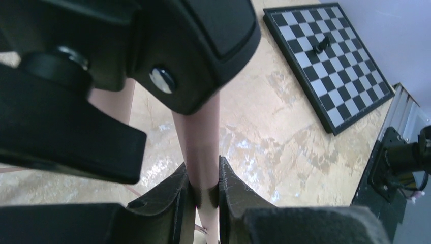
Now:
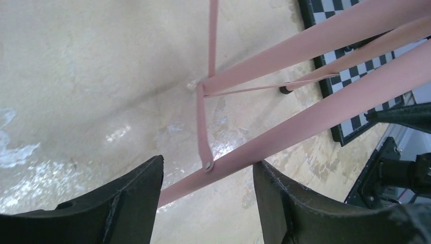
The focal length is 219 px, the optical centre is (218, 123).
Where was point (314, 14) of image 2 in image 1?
[280, 28]
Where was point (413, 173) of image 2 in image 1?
[418, 152]
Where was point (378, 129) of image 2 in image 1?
[375, 121]
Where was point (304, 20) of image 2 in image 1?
[272, 34]
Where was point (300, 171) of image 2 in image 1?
[297, 163]
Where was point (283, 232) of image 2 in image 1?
on the gripper
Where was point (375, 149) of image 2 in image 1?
[377, 140]
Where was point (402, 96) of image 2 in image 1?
[390, 88]
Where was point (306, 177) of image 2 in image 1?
[305, 169]
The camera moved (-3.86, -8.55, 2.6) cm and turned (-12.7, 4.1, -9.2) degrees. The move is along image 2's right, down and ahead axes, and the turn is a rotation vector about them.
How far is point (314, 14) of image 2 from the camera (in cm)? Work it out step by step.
In image 1: (280, 28)
Lens distortion: small
With the camera's turn undone = (280, 28) rotated by (12.7, -4.1, 9.2) degrees = (290, -22)
Parallax in y = -22 - 14 = -36 px
Pixels from centre = -22 - 123 = -145 px
Depth = (focal length * move down - pixels from centre * move ahead) / parallax = (219 * (-8.55) - (-145) * 2.6) / (-36) = (-1872.45 - (-377)) / (-36) = -1495.45 / (-36) = 41.5 cm
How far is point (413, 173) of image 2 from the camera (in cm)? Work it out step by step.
In image 1: (418, 152)
Lens distortion: small
With the camera's turn undone = (418, 152) rotated by (12.7, -4.1, 9.2) degrees = (385, 131)
Parallax in y = 131 - 173 = -42 px
Pixels from centre = 131 - 123 = 8 px
Depth = (focal length * move down - pixels from centre * move ahead) / parallax = (219 * (-8.55) - 8 * 2.6) / (-42) = (-1872.45 - 20.8) / (-42) = -1893.25 / (-42) = 45.1 cm
